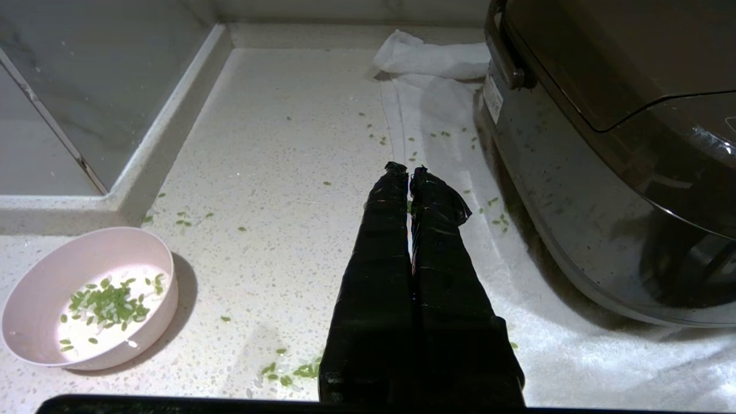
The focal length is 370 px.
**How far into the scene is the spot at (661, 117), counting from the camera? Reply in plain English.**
About 204 millimeters.

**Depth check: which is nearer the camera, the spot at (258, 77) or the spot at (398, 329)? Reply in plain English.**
The spot at (398, 329).

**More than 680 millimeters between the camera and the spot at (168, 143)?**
No

